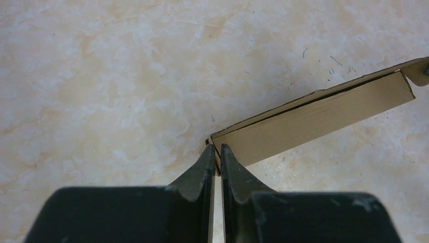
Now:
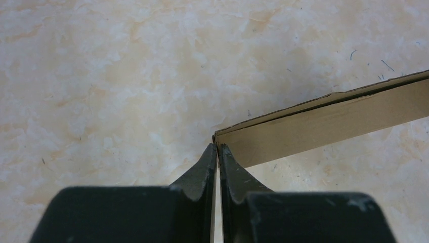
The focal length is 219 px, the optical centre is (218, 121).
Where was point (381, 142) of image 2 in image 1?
[337, 132]
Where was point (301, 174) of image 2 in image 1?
[269, 172]
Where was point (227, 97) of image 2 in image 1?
[190, 105]
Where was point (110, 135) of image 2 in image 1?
[69, 158]
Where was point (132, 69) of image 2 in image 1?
[87, 85]
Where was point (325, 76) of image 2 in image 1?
[281, 76]
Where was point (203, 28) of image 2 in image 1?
[158, 37]
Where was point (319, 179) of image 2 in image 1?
[286, 174]
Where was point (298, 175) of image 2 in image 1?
[266, 173]
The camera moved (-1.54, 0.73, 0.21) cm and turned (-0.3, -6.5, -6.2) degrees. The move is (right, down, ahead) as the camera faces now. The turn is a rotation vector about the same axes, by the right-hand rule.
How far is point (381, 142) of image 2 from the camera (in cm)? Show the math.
Same point in image 1: (337, 132)
Lens distortion: small
Corrected for the turn = (337, 132) rotated by (0.3, 6.5, 6.2) degrees = (369, 147)
Parallax in x = 369 - 381 = -12 px
Pixels from centre = 369 - 218 = 151 px
Depth = (focal length * move right - pixels from centre * move ahead) / parallax = (219 * (-1.54) - 151 * 0.21) / (-12) = (-337.26 - 31.71) / (-12) = -368.97 / (-12) = 30.7 cm
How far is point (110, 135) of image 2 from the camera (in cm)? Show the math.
Same point in image 1: (69, 158)
Lens distortion: small
Corrected for the turn = (69, 158) rotated by (0.3, 6.5, 6.2) degrees = (100, 140)
Parallax in x = 100 - 110 = -10 px
Pixels from centre = 100 - 218 = -118 px
Depth = (focal length * move right - pixels from centre * move ahead) / parallax = (219 * (-1.54) - (-118) * 0.21) / (-10) = (-337.26 - (-24.78)) / (-10) = -312.48 / (-10) = 31.2 cm
